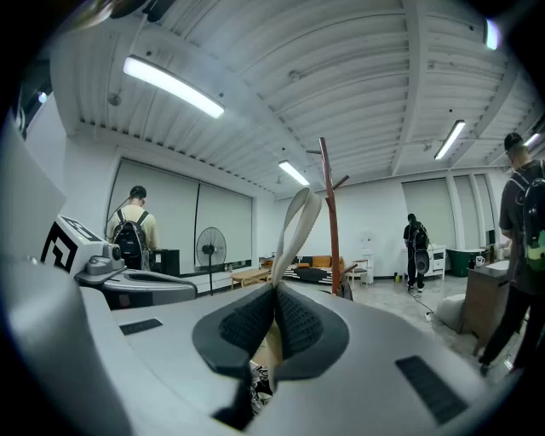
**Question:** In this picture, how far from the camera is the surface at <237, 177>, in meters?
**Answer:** 4.76

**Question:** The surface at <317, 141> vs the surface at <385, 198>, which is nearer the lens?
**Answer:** surface at <317, 141>

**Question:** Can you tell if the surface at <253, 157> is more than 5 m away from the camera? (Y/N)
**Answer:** N

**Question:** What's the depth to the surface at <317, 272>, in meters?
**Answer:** 4.48

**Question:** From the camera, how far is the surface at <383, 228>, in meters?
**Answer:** 3.80

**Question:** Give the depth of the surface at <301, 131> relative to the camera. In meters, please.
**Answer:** 2.63

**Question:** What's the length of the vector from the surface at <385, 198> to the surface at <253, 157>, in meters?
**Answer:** 4.92

